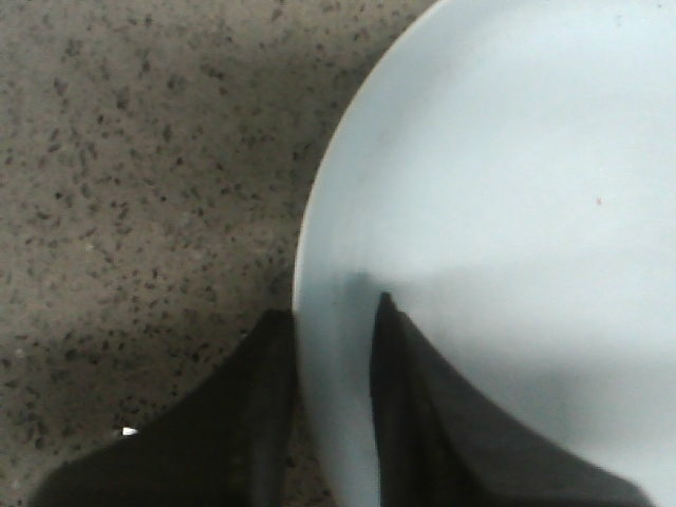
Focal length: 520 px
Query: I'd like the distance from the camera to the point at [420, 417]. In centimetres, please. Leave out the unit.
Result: 8.5
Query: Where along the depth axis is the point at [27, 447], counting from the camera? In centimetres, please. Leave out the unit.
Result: 12.4
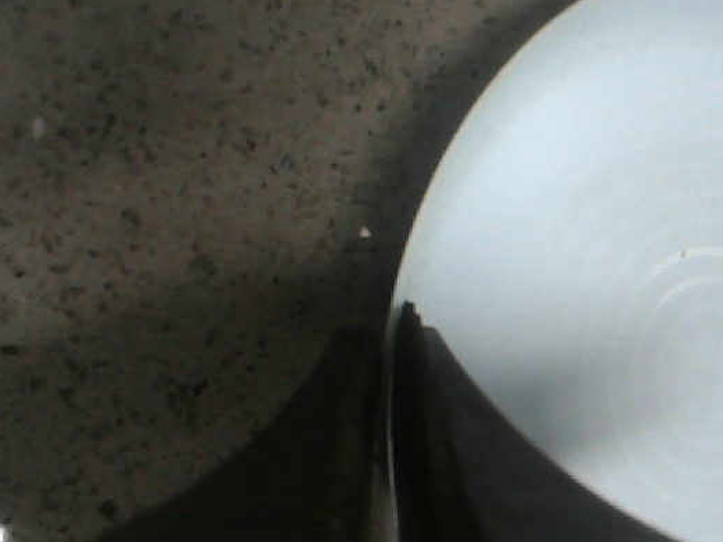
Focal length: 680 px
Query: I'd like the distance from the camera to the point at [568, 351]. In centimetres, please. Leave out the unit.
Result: 15.3
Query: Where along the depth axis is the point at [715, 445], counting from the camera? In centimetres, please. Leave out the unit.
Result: 16.5
